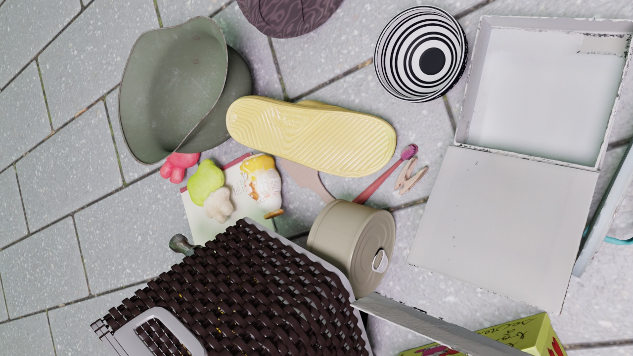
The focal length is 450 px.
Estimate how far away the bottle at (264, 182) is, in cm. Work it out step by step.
Edge pixels: (255, 154), (272, 218)
Physical size ≈ 11.2 cm
Apparent size = sqrt((272 - 255)^2 + (218 - 154)^2) = 66 px
Distance from the camera = focal length * physical size / apparent size = 450 * 11.2 / 66 = 76.4 cm
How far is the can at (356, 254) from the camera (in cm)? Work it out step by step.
Edge pixels: (324, 206), (386, 269)
Physical size ≈ 12.6 cm
Apparent size = sqrt((386 - 324)^2 + (269 - 206)^2) = 88 px
Distance from the camera = focal length * physical size / apparent size = 450 * 12.6 / 88 = 64.4 cm
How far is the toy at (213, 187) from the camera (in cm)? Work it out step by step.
Edge pixels: (193, 173), (232, 212)
Physical size ≈ 10.2 cm
Apparent size = sqrt((232 - 193)^2 + (212 - 173)^2) = 55 px
Distance from the camera = focal length * physical size / apparent size = 450 * 10.2 / 55 = 83.5 cm
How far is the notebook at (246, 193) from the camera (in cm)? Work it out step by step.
Edge pixels: (183, 207), (281, 188)
Physical size ≈ 18.9 cm
Apparent size = sqrt((281 - 183)^2 + (207 - 188)^2) = 100 px
Distance from the camera = focal length * physical size / apparent size = 450 * 18.9 / 100 = 85.0 cm
